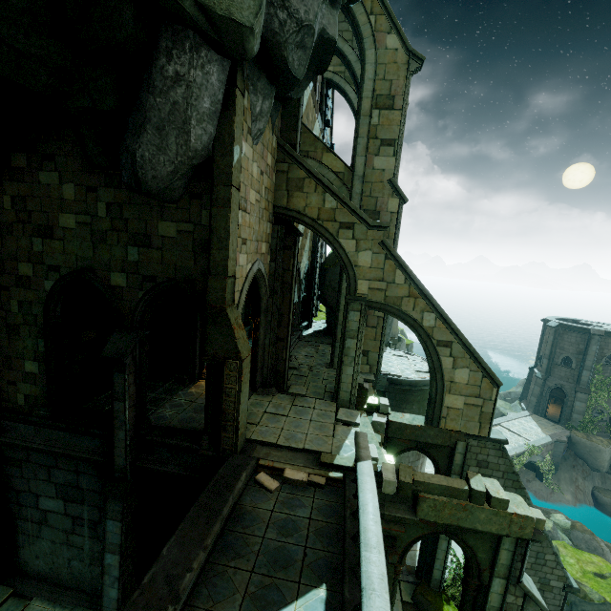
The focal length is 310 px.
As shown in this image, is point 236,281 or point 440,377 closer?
point 236,281

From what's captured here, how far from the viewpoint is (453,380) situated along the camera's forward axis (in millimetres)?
12047

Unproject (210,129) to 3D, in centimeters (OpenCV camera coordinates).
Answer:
(-244, -452, 784)

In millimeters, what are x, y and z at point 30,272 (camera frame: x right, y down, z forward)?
(-8670, -1037, 9617)

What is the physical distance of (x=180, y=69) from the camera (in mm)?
6938

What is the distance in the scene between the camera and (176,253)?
8.79 metres

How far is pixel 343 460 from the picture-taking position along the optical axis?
9.20 m

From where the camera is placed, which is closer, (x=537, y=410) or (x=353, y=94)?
(x=353, y=94)

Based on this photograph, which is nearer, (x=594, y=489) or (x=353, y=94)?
(x=353, y=94)

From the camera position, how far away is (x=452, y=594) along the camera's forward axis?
550 inches

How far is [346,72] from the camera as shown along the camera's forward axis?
22.5 meters

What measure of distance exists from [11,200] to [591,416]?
42.8 metres

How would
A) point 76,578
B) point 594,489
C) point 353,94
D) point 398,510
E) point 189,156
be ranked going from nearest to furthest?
point 189,156 < point 398,510 < point 76,578 < point 353,94 < point 594,489

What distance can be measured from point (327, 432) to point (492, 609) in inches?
262

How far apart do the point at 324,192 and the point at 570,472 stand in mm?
34286

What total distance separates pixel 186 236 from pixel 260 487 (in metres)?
7.19

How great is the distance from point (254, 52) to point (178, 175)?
3435 mm

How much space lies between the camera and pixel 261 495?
25.7 ft

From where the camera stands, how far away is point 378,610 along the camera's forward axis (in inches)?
155

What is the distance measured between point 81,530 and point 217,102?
48.0ft

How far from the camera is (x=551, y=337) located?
3072cm

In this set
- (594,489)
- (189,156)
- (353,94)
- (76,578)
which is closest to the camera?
(189,156)

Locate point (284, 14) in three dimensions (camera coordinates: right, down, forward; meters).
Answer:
(-0.54, -7.30, 7.68)
